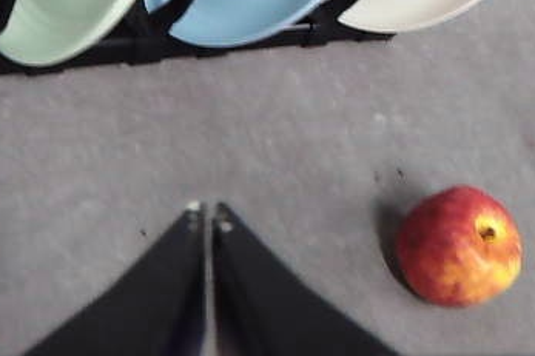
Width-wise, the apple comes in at 8.0 cm.
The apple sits 43.6 cm from the camera.
